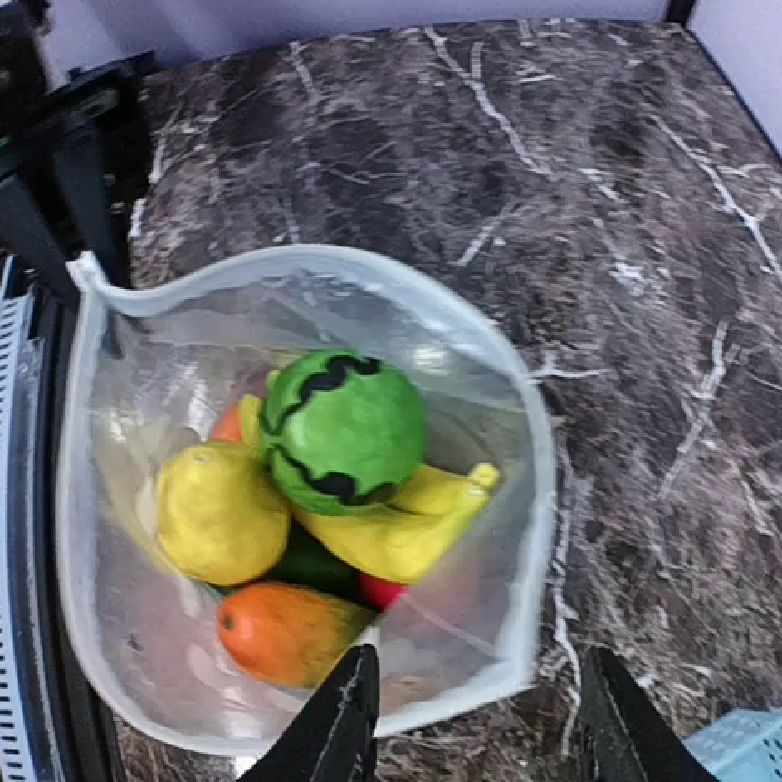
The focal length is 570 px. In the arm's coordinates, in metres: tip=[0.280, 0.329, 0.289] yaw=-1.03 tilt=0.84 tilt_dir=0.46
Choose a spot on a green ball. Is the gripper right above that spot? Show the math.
Green ball: at (324, 475)
Going straight down, the gripper lands at: (442, 627)
Offset right in the picture: about -0.051 m
Offset up in the picture: about 0.062 m
Picture right, in the arm's axes = (cos(yaw), sin(yaw)) = (cos(-1.03), sin(-1.03)) = (0.515, -0.857)
Picture up, in the arm's axes = (-sin(yaw), cos(yaw)) = (0.857, 0.515)
Move = offset right * picture right + offset up * picture up = -0.051 * (0.515, -0.857) + 0.062 * (0.857, 0.515) = (0.027, 0.076) m
Target = tip + move = (0.280, 0.329) + (0.027, 0.076) = (0.307, 0.405) m
Length of the move = sqrt(0.027^2 + 0.076^2) = 0.081 m
Lined up (within 0.02 m)? 0.081 >= 0.02, so no
